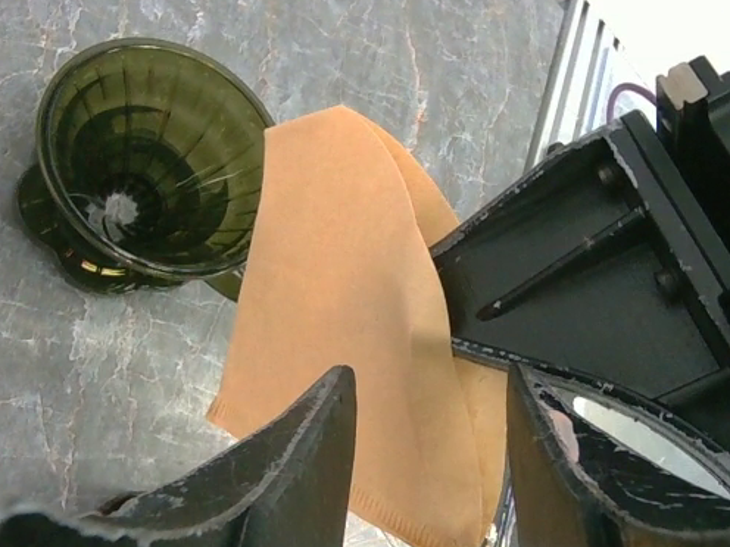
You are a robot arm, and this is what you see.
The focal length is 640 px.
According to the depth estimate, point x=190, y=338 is 35.5 centimetres from the camera.
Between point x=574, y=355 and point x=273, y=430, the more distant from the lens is point x=574, y=355.
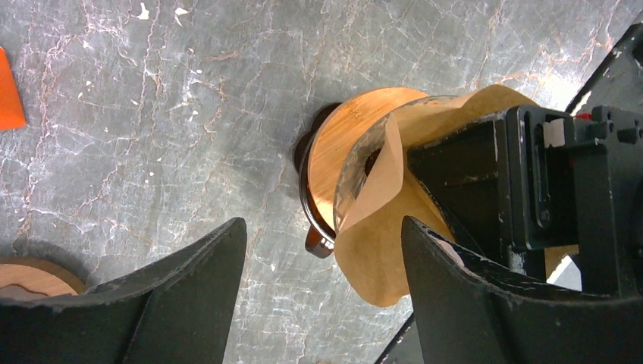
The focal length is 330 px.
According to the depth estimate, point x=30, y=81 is 22.9 centimetres from the camera.
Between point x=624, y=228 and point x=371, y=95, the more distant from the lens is point x=371, y=95.
